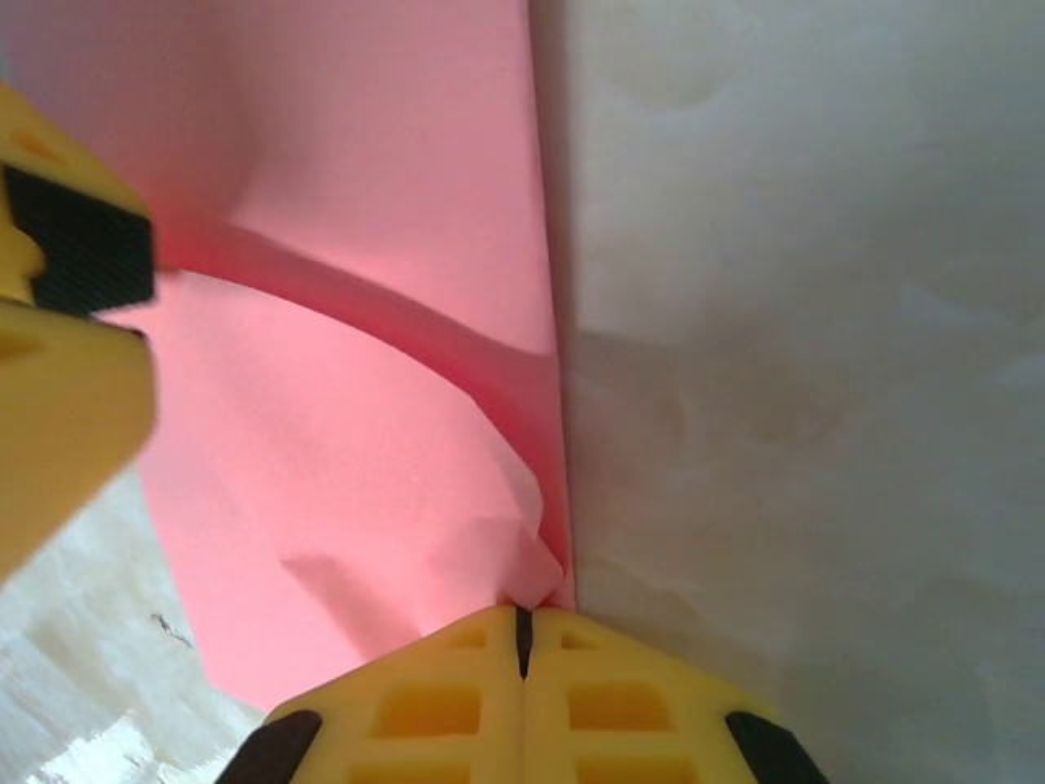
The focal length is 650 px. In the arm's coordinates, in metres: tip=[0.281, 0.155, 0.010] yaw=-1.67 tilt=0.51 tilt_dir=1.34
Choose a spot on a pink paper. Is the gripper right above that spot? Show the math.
Pink paper: pixel (356, 481)
Spot straight below the gripper: (532, 634)
Offset right in the image ≈ -0.029 m
Offset up in the image ≈ 0.019 m
Image right, in the arm's axes = (cos(yaw), sin(yaw)) = (cos(-1.67), sin(-1.67)) = (-0.099, -0.995)
Image up, in the arm's axes = (-sin(yaw), cos(yaw)) = (0.995, -0.099)
Move = offset right × image right + offset up × image up = -0.029 × (-0.099, -0.995) + 0.019 × (0.995, -0.099) = (0.022, 0.027) m
Goal = tip + move = (0.281, 0.155) + (0.022, 0.027) = (0.303, 0.182) m
Distance to move = √(0.022² + 0.027²) = 0.035 m
Lined up (within 0.02 m)? 0.035 ≥ 0.02, so no
